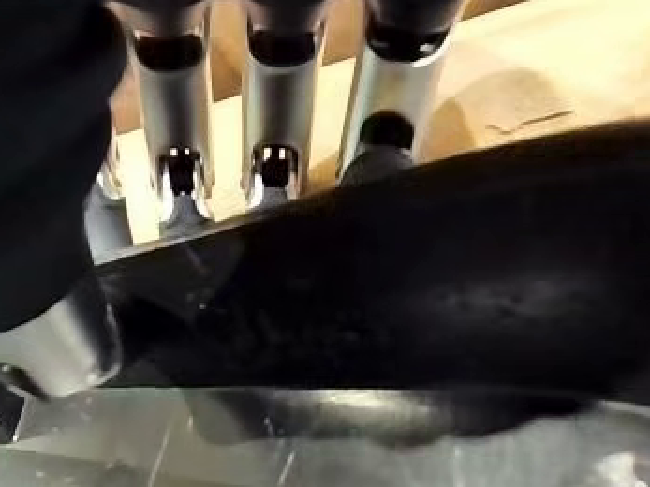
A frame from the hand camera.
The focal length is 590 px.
From where the picture was taken, the spot at (79, 220) is about sixty-nine millimetres away.
From where the picture was taken, the spot at (619, 356) is about eighty millimetres away.
From where the picture was taken, the spot at (19, 216) is about fifty-eight millimetres away.
From where the picture was taken, the spot at (401, 381) is about ninety-four millimetres away.
From where the picture was taken, the spot at (547, 126) is about one hundred fifty-one millimetres away.
From where the picture was taken, the spot at (205, 64) is about one hundred thirty-seven millimetres away.
The spot at (401, 381) lies at a distance from the spot at (19, 216) of about sixty-one millimetres.
